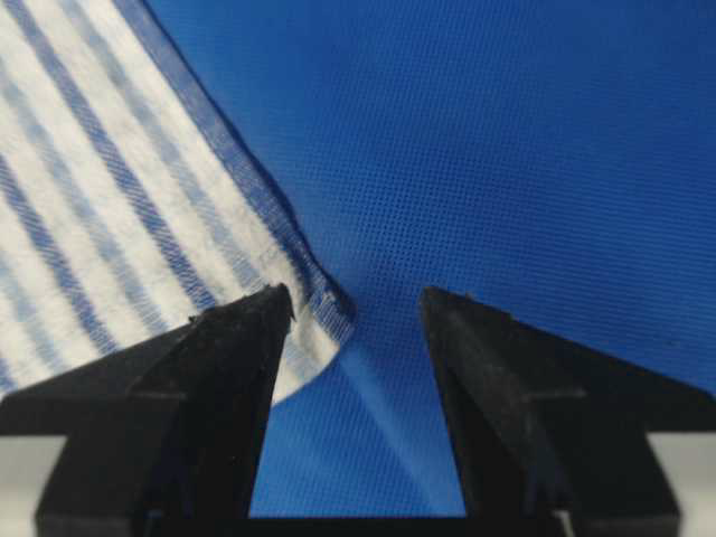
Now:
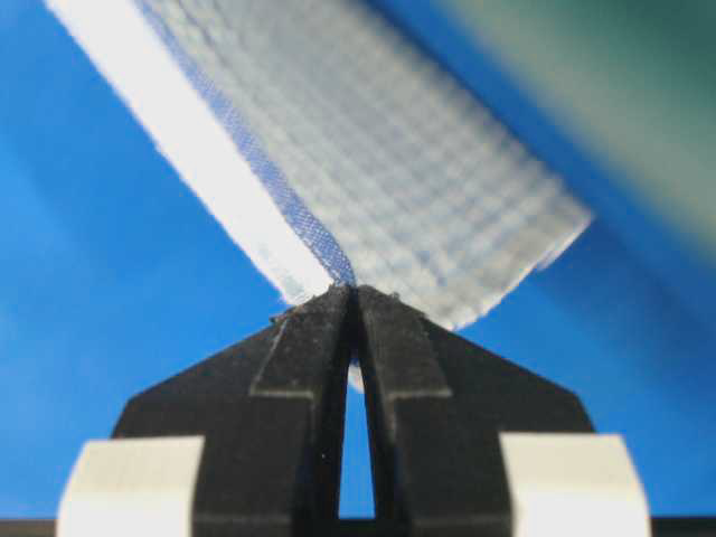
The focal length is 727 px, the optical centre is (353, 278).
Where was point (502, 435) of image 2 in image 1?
on the gripper
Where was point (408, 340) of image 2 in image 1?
on the gripper
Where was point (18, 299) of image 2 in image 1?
out of view
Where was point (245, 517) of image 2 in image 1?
on the gripper
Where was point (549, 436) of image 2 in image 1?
on the gripper
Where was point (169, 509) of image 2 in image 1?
on the gripper
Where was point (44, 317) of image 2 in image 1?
out of view
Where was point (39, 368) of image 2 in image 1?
out of view
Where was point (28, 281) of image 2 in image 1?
out of view
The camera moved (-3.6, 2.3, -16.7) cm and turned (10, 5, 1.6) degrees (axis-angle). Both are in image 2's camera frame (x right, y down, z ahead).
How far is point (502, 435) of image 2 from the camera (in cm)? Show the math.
In image 1: it moves with the camera, so can't triangulate
Depth ≈ 8.0 cm
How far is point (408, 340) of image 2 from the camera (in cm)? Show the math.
In image 1: it moves with the camera, so can't triangulate
Depth ≈ 11.1 cm
